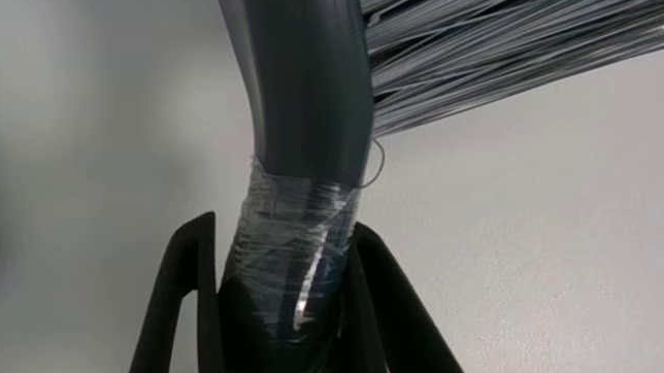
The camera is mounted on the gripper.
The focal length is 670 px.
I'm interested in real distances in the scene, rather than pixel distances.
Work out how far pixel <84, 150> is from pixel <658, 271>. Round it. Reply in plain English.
Around 0.16 metres, point to point.
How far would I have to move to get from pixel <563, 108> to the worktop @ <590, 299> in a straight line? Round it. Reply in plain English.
The distance is about 0.05 metres.
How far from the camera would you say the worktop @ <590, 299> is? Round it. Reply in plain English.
The camera is 0.19 metres from the worktop @ <590, 299>.
